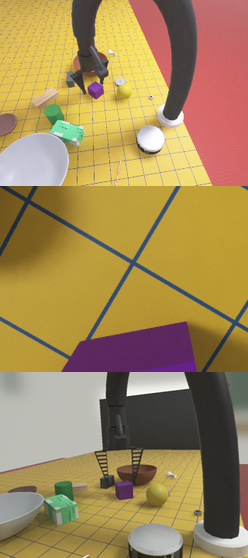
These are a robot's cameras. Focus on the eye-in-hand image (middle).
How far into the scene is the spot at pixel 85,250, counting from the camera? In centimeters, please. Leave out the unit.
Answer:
16.0
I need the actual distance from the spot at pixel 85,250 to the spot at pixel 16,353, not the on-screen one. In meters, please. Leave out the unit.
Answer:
0.050
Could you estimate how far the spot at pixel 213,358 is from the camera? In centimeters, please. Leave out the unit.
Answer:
16.3
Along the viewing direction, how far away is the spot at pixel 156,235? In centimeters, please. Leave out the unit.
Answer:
15.7
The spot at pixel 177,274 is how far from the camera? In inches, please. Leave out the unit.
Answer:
6.2
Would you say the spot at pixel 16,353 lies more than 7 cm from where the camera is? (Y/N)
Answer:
Y
